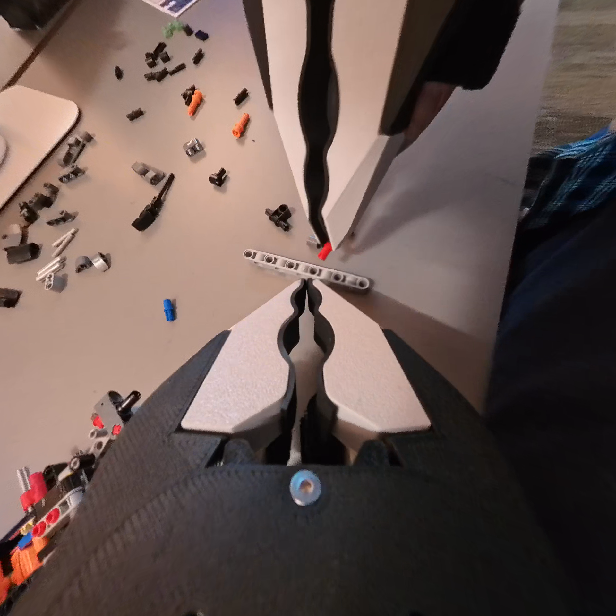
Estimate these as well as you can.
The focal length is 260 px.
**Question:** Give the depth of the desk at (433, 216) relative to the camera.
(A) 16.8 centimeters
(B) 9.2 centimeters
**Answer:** A

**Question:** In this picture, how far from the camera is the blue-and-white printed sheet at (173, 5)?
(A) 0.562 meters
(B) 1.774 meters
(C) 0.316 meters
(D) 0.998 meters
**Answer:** C

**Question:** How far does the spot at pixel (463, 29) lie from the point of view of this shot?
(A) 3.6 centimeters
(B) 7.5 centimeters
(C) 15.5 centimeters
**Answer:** B

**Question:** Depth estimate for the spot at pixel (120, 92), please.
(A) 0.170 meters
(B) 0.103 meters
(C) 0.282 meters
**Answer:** C

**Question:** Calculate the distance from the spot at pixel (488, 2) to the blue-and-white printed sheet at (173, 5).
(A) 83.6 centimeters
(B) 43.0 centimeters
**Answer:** B

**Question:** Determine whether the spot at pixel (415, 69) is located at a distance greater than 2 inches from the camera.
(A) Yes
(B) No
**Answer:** A

